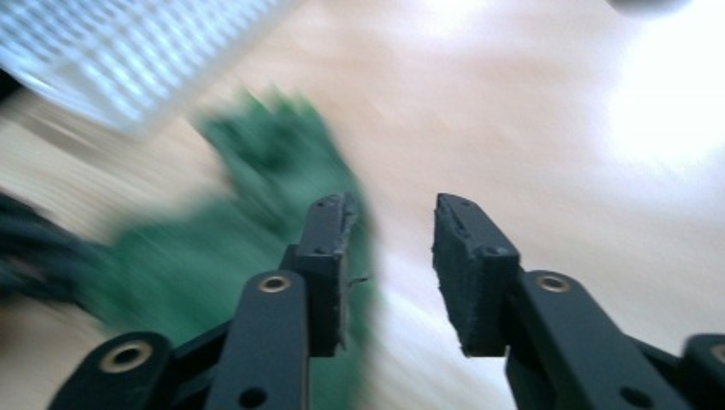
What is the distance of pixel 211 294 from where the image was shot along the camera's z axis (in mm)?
215

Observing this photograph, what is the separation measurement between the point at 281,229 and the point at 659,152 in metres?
0.215

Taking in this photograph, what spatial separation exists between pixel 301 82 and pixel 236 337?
11.64 inches

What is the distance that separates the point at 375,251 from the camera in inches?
8.02

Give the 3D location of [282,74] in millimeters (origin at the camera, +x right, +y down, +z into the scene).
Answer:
(-73, -120, 343)

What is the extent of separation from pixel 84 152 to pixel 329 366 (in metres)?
0.327

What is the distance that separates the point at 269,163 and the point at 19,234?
5.59 inches

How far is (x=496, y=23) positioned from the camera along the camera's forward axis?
0.306 m

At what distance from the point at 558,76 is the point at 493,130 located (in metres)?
0.066

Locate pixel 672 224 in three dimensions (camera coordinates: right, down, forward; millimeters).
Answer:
(144, 9, 171)

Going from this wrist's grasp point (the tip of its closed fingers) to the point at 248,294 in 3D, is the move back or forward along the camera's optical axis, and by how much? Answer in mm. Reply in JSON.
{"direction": "back", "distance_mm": 41}

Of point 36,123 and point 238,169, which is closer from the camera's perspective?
point 238,169

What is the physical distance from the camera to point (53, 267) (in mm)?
201

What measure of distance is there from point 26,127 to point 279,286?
50.1 cm

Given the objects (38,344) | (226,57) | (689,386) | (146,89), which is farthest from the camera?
(226,57)

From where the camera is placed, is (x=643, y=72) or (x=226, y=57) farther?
(x=226, y=57)

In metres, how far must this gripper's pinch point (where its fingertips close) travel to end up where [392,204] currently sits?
0.109

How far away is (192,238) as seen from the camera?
0.246m

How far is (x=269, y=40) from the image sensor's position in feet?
1.288

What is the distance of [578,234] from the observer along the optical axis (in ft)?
0.590

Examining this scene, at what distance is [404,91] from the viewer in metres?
0.282

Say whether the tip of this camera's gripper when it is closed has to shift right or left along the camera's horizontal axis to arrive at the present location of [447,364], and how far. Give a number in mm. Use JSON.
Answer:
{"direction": "right", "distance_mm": 28}

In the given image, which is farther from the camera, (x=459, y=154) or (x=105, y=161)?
(x=105, y=161)

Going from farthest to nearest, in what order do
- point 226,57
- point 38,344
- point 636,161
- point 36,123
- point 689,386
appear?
1. point 36,123
2. point 226,57
3. point 38,344
4. point 636,161
5. point 689,386

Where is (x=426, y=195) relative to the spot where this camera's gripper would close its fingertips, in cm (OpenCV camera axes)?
(2.9, -1.2, 10.5)

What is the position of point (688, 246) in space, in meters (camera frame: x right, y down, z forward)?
(0.145, 0.019, 0.164)

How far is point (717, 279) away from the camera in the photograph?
154 mm
